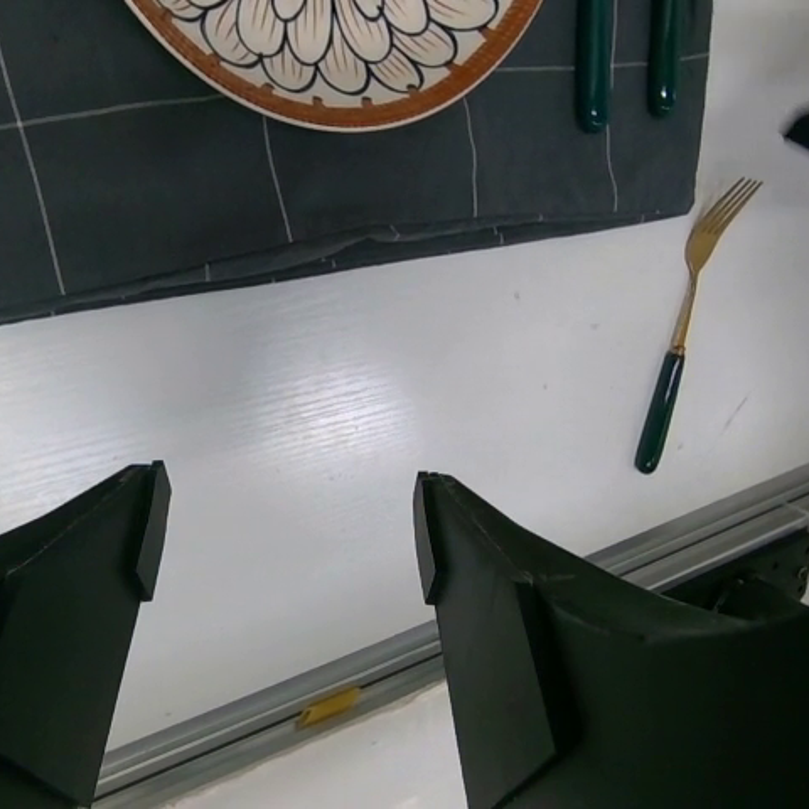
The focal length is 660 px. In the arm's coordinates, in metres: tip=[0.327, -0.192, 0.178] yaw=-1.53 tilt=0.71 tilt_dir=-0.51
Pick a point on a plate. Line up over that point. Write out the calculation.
Plate: pixel (344, 66)
Where the gripper would land: (150, 348)
Error right in the image ≈ 0.083 m
Error up in the image ≈ 0.116 m
Image right, in the arm's axes = (cos(yaw), sin(yaw)) = (cos(-1.53), sin(-1.53)) = (0.041, -0.999)
Image up, in the arm's axes = (-sin(yaw), cos(yaw)) = (0.999, 0.041)
Move = error right × image right + error up × image up = 0.083 × (0.041, -0.999) + 0.116 × (0.999, 0.041) = (0.119, -0.078) m
Target = tip + move = (0.327, -0.192) + (0.119, -0.078) = (0.446, -0.270) m
Distance to move = √(0.119² + (-0.078)²) = 0.142 m
Lined up to begin with (within 0.02 m)? 0.142 ≥ 0.02, so no
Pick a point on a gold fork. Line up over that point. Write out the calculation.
Gold fork: pixel (708, 228)
Where the gripper would land: (150, 348)
Error right in the image ≈ 0.340 m
Error up in the image ≈ 0.049 m
Image right, in the arm's axes = (cos(yaw), sin(yaw)) = (cos(-1.53), sin(-1.53)) = (0.041, -0.999)
Image up, in the arm's axes = (-sin(yaw), cos(yaw)) = (0.999, 0.041)
Move = error right × image right + error up × image up = 0.340 × (0.041, -0.999) + 0.049 × (0.999, 0.041) = (0.063, -0.338) m
Target = tip + move = (0.327, -0.192) + (0.063, -0.338) = (0.390, -0.530) m
Distance to move = √(0.063² + (-0.338)²) = 0.344 m
Lined up to begin with (within 0.02 m)? 0.344 ≥ 0.02, so no
